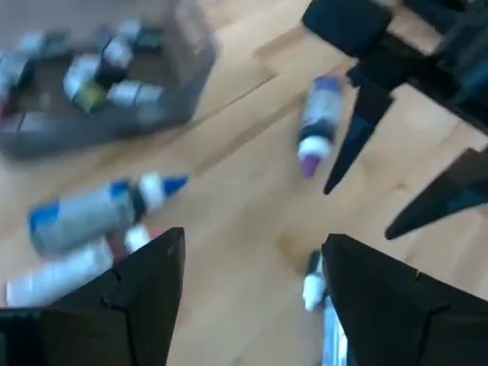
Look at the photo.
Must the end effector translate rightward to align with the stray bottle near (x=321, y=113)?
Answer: yes
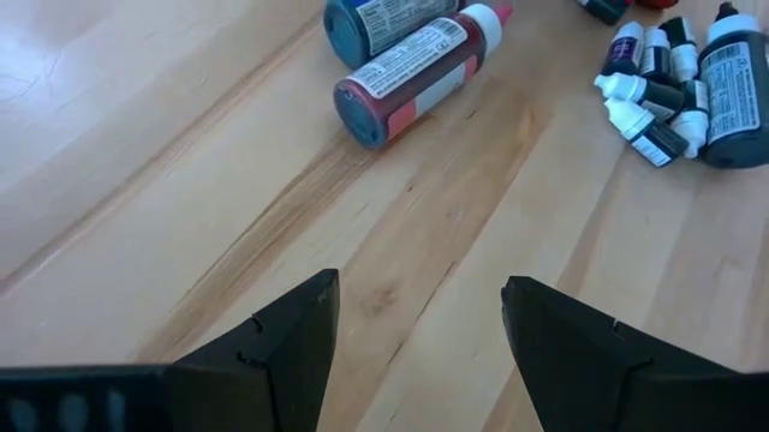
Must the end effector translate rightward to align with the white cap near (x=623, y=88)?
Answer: yes
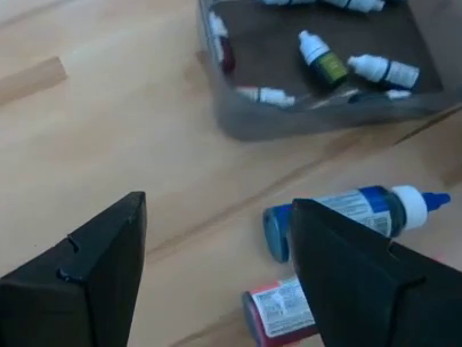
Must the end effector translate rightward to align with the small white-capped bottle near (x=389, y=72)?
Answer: yes
